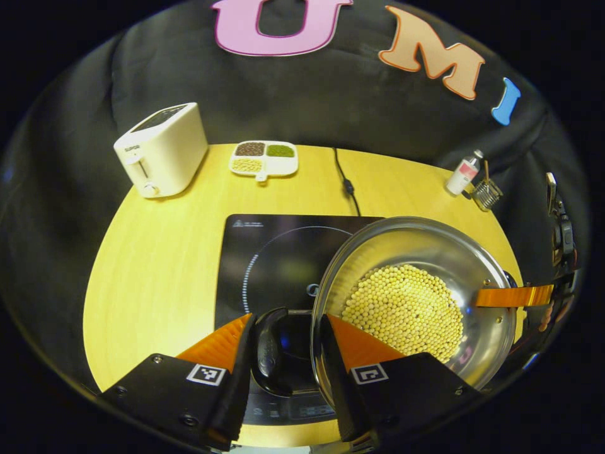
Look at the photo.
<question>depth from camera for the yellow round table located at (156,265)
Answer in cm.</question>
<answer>24.1</answer>
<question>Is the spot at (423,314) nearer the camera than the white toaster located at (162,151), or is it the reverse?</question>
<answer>spot at (423,314)</answer>
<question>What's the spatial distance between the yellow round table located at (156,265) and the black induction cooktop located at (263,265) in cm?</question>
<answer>17.1</answer>
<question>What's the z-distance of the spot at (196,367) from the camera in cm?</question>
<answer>5.8</answer>
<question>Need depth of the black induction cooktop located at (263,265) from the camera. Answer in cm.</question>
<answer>23.7</answer>
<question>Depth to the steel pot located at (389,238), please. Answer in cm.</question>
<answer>19.8</answer>
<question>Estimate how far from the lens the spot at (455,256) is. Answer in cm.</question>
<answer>20.1</answer>
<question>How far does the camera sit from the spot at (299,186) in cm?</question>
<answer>40.5</answer>
